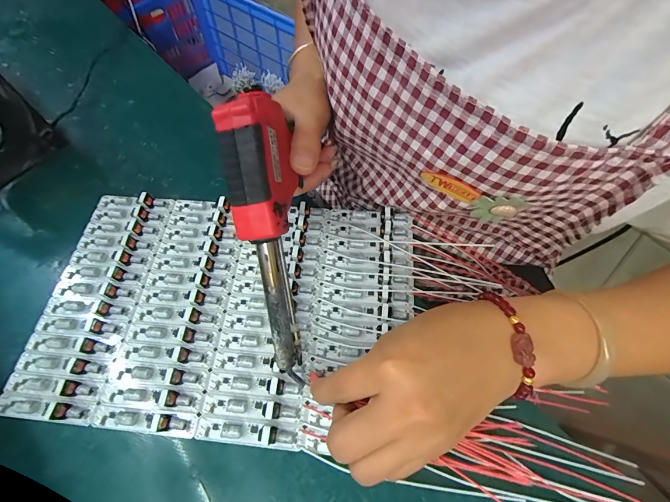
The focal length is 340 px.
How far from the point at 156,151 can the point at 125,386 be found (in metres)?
0.235

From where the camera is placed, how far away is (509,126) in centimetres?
17.4

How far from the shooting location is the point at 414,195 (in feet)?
0.873

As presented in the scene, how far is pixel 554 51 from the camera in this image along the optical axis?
159 millimetres

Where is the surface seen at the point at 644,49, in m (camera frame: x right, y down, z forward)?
(0.131, -0.086, 0.143)

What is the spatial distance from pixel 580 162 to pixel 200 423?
28.5cm

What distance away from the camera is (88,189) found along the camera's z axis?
0.333m

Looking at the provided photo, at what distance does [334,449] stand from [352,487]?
0.065m

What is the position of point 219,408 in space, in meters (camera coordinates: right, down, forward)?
(-0.082, 0.111, 0.240)

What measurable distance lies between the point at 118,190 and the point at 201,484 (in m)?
0.272

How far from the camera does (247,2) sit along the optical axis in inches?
42.80

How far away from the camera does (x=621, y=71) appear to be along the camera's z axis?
5.92 inches

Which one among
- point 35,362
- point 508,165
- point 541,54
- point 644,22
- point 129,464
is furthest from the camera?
point 35,362

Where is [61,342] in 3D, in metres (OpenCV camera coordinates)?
(-0.210, 0.070, 0.258)

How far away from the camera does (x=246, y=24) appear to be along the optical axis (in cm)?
113.9

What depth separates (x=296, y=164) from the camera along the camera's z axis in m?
0.228

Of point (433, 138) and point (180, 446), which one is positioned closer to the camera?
point (433, 138)

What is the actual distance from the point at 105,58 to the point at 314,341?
0.444m

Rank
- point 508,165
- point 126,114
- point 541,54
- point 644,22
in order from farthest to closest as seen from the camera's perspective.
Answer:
point 126,114 → point 508,165 → point 541,54 → point 644,22

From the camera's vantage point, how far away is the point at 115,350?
0.852 feet

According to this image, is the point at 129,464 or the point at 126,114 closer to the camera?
the point at 129,464

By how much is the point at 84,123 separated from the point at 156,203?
0.163 meters

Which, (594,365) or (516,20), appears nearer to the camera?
(516,20)
